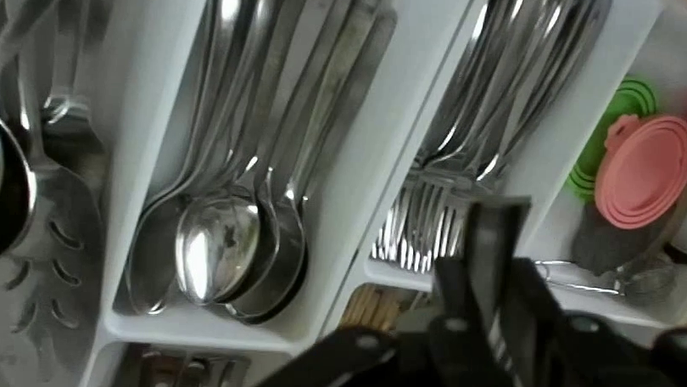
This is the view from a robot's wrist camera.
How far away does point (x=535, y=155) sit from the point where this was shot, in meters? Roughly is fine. Approximately 0.41 meters.
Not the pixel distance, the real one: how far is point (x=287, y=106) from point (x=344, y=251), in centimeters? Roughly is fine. Approximately 9 centimeters.
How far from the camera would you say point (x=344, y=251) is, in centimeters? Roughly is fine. Approximately 35 centimeters.
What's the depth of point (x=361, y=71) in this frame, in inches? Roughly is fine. Approximately 13 inches.
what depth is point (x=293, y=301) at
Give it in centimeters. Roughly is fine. Approximately 37 centimeters.
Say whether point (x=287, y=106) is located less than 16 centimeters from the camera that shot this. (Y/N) N.
